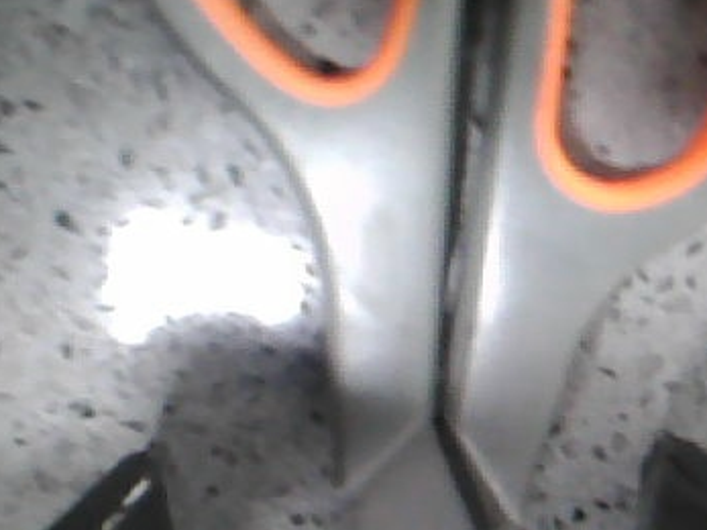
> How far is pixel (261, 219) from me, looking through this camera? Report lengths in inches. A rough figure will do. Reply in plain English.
The estimated depth of pixel (261, 219) from the camera is 5 inches.
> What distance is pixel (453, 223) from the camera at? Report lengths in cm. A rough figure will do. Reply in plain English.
The camera sees pixel (453, 223) at a depth of 11 centimeters.
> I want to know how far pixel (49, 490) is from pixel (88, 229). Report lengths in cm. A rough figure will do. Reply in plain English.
As the crow flies, pixel (49, 490) to pixel (88, 229) is 3 centimeters.
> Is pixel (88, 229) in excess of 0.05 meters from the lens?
yes
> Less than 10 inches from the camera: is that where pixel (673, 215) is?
yes
